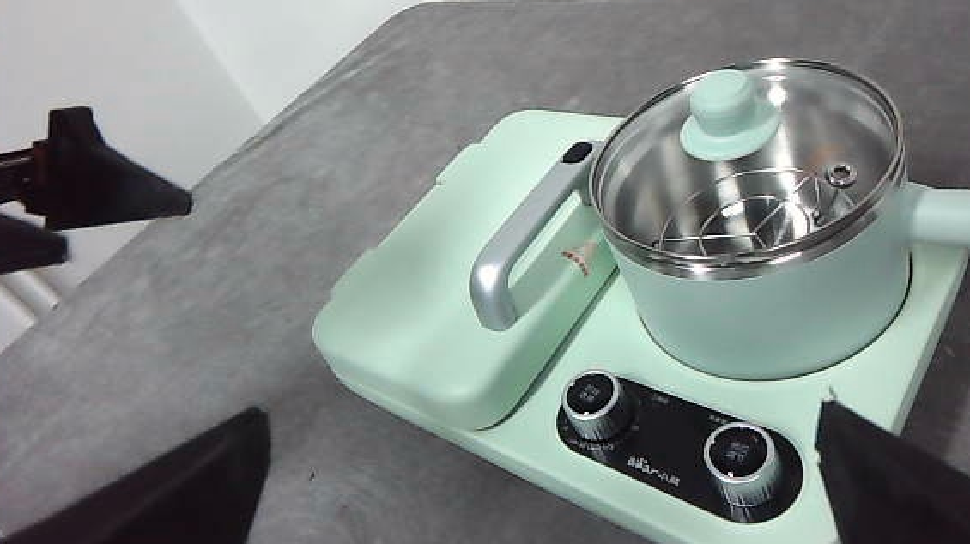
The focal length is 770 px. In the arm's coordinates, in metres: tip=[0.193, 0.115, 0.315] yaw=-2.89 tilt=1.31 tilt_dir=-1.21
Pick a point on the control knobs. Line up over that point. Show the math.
Control knobs: at (742, 462)
Where the gripper would land: below the picture
Gap right in the picture ≈ 0.012 m
Gap up in the picture ≈ 0.144 m
Picture right, in the arm's axes = (cos(yaw), sin(yaw)) = (cos(-2.89), sin(-2.89)) = (-0.969, -0.249)
Picture up, in the arm's axes = (-sin(yaw), cos(yaw)) = (0.249, -0.969)
Move = gap right × picture right + gap up × picture up = 0.012 × (-0.969, -0.249) + 0.144 × (0.249, -0.969) = (0.024, -0.143) m
Goal = tip + move = (0.193, 0.115) + (0.024, -0.143) = (0.217, -0.028) m
Distance to move = √(0.024² + (-0.143)²) = 0.145 m
Lined up already (within 0.02 m)? 0.145 ≥ 0.02, so no
